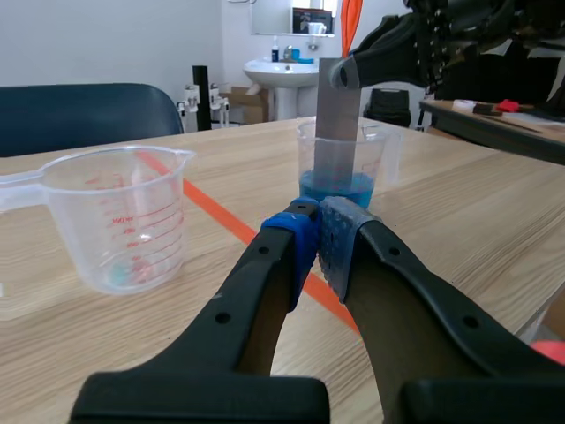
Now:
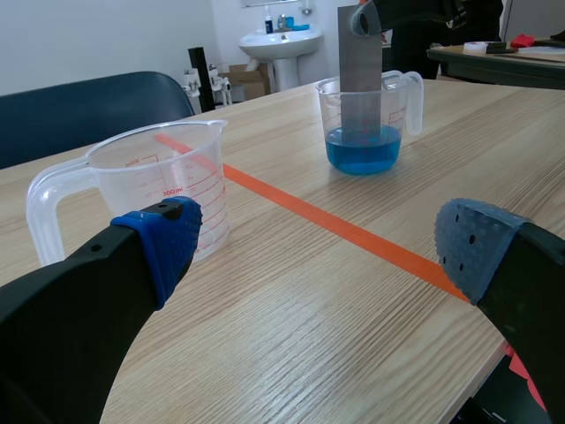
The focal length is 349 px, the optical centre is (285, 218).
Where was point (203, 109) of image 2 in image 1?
[198, 126]
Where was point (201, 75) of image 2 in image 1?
[202, 92]
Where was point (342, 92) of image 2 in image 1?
[317, 138]
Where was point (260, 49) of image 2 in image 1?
[264, 76]
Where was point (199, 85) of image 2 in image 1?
[198, 101]
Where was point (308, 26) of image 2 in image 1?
[312, 61]
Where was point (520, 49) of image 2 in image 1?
[504, 114]
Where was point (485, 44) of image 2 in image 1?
[474, 104]
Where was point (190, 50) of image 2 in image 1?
[194, 67]
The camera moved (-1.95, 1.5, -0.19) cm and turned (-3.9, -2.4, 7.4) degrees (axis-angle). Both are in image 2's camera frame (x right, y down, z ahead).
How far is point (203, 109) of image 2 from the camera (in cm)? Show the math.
In image 1: (198, 126)
Lens distortion: small
Corrected for the turn = (198, 126) rotated by (3.9, 2.4, -7.4) degrees = (199, 113)
Parallax in x = 199 - 203 = -4 px, too small to triangulate
Depth ~ 198.0 cm
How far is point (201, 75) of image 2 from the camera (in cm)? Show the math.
In image 1: (202, 92)
Lens distortion: small
Corrected for the turn = (202, 92) rotated by (3.9, 2.4, -7.4) degrees = (198, 77)
Parallax in x = 198 - 201 = -3 px, too small to triangulate
Depth ~ 188.2 cm
